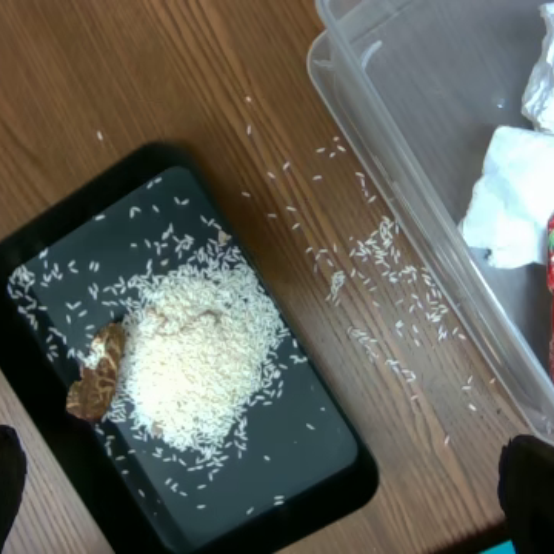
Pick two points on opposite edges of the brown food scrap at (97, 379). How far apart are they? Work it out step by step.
Actual span ≈ 6.8 cm
Opposite edges: (79, 417), (123, 327)
Apparent span = sqrt((123 - 79)^2 + (417 - 327)^2) = 100 px
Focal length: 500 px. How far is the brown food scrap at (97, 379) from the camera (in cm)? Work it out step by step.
Depth = focal length * actual span / apparent span = 500 * 6.8 / 100 = 34.0 cm
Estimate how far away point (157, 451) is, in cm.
37.0
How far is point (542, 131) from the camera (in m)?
0.309
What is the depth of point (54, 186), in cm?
36.4
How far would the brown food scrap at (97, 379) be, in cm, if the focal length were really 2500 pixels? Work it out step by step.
Depth = focal length * actual span / apparent span = 2500 * 6.8 / 100 = 170.0 cm
